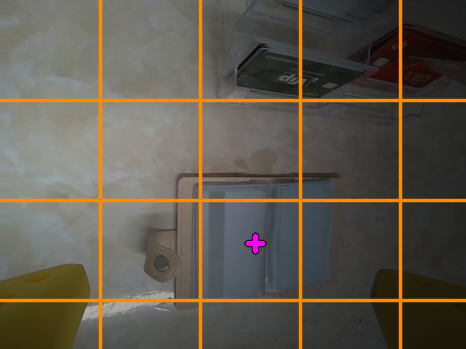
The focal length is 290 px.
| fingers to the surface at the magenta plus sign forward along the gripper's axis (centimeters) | 11.9 |
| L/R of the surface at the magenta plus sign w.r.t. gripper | right |
